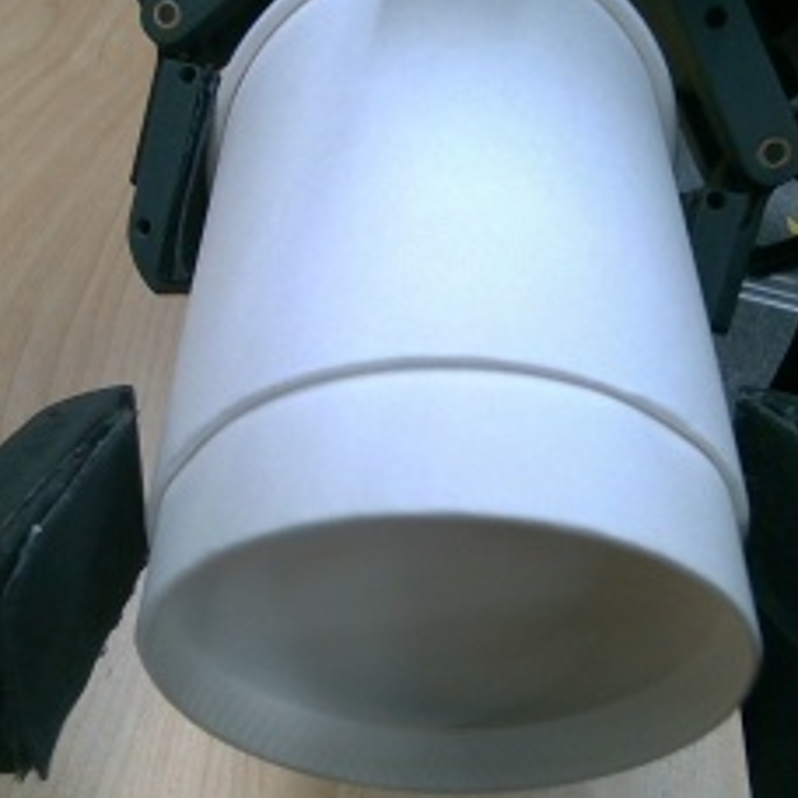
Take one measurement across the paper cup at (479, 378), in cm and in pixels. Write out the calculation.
Physical size ≈ 5.3 cm
Edges: (176, 378), (719, 378)
Size in the image = 719 − 176 = 543 px
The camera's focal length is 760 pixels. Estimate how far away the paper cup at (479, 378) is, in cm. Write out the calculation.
Distance from the camera = focal length × physical size ÷ size in the image = 760 × 5.3 ÷ 543 = 7.4 cm
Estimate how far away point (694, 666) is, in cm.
6.9
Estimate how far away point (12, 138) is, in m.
0.346
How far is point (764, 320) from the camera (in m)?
1.179
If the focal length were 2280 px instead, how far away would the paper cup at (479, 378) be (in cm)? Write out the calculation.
Distance from the camera = focal length × physical size ÷ size in the image = 2280 × 5.3 ÷ 543 = 22.3 cm
